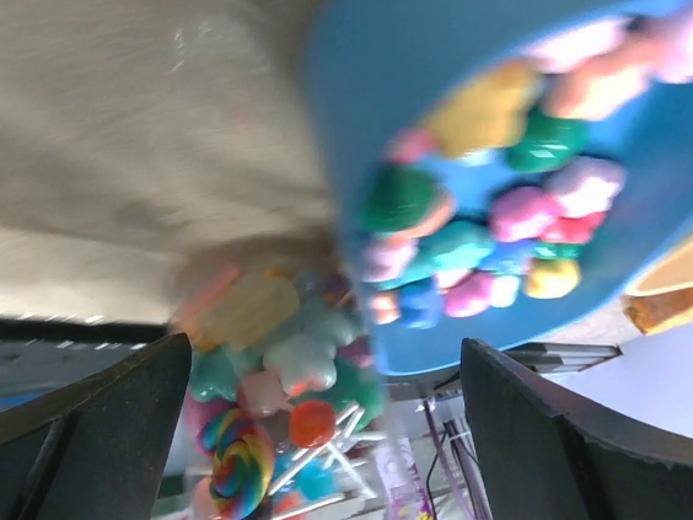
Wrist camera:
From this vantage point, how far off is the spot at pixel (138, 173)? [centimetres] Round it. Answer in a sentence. Looking through the camera, the spot at pixel (138, 173) is about 12 centimetres away.
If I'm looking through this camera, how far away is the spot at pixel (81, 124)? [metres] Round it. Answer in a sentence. The range from the camera to the spot at pixel (81, 124) is 0.11 metres.
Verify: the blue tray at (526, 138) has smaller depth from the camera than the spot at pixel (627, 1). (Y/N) N
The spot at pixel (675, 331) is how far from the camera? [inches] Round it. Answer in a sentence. The spot at pixel (675, 331) lies at roughly 26 inches from the camera.
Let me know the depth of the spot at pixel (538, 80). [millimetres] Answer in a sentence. Measured from the camera, the spot at pixel (538, 80) is 118 millimetres away.
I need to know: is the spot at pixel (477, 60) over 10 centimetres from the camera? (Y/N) N
